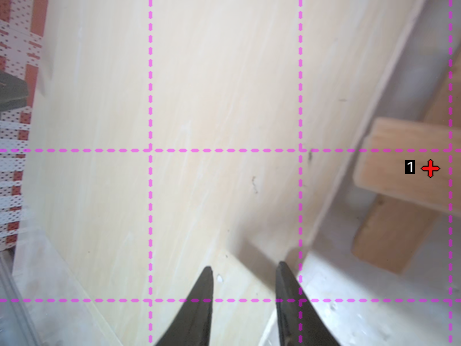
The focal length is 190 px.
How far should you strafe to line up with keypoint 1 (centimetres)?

That's 5.2 centimetres to the right.

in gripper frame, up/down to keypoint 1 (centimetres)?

Jog 6.4 centimetres up.

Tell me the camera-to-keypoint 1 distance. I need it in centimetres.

About 5.3 centimetres.

